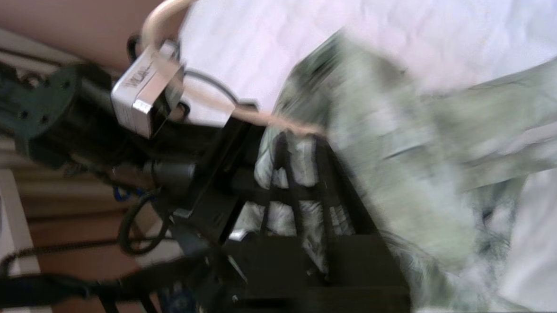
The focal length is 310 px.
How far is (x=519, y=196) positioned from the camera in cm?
37.2

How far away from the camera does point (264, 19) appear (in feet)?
2.135

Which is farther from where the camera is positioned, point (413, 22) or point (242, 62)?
point (242, 62)

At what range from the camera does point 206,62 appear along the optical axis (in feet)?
2.446

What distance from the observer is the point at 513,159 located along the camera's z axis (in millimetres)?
357

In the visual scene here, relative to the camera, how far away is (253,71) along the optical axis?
0.654 metres

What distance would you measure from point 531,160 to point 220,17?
0.671 meters

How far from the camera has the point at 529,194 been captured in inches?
14.41

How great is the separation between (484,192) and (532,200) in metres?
0.050

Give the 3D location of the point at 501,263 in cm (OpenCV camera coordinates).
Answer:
(27.9, 13.4, 37.6)

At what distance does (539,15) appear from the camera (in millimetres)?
381

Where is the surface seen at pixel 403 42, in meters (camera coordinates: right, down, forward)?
(0.197, -0.180, 0.475)

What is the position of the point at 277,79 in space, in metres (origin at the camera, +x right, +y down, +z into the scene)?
(-0.003, -0.155, 0.614)

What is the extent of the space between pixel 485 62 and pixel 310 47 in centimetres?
28.9

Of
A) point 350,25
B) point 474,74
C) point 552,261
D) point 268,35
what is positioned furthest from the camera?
point 268,35

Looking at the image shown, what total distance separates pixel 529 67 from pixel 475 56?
6.3 cm

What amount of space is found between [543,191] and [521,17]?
8.92 inches

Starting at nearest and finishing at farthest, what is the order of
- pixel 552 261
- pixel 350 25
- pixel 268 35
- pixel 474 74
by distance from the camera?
pixel 552 261, pixel 474 74, pixel 350 25, pixel 268 35

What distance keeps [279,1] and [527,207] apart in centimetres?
55.9

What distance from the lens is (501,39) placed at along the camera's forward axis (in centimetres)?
40.1

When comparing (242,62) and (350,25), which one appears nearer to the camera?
(350,25)

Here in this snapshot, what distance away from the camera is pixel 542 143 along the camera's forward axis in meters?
0.350

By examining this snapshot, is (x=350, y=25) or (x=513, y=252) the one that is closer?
(x=513, y=252)
